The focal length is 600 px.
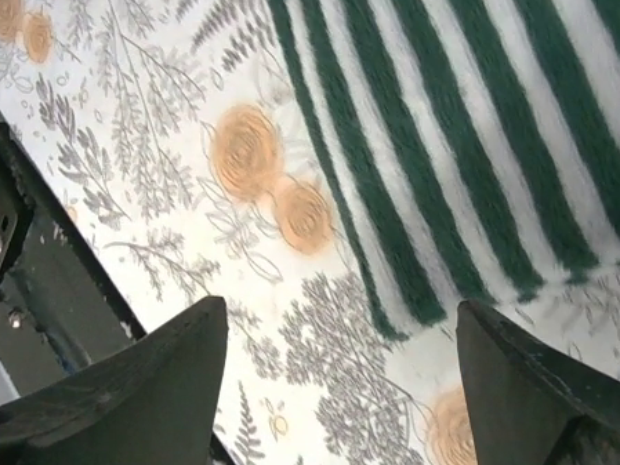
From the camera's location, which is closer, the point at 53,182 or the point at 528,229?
the point at 528,229

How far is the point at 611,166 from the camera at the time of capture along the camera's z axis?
16.8cm

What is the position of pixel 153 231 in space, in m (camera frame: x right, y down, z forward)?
(-0.076, -0.001, 0.299)

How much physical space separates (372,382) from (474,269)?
62 mm

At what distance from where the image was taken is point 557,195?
0.18m

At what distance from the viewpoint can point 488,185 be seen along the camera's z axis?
0.19 meters

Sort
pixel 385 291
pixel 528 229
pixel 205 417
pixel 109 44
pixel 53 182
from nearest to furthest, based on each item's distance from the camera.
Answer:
pixel 205 417
pixel 528 229
pixel 385 291
pixel 109 44
pixel 53 182

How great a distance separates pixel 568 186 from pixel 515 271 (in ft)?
0.10

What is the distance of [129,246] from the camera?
1.026ft

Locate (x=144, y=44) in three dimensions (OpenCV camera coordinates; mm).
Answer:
(-79, -90, 292)

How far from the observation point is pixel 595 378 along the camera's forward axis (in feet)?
0.29

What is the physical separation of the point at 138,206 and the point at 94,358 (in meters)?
0.10

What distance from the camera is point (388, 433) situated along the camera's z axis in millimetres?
223

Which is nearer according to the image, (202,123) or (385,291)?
(385,291)

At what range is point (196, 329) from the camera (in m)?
0.12

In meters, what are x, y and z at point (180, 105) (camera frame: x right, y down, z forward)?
(-0.059, -0.058, 0.280)

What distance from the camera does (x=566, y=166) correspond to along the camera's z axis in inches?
6.91

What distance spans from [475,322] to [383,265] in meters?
0.10

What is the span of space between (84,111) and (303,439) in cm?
20.7

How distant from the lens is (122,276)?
1.045 ft

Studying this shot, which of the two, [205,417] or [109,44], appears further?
[109,44]

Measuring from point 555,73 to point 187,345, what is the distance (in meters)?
0.13

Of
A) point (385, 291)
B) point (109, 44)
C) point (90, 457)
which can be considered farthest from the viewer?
point (109, 44)
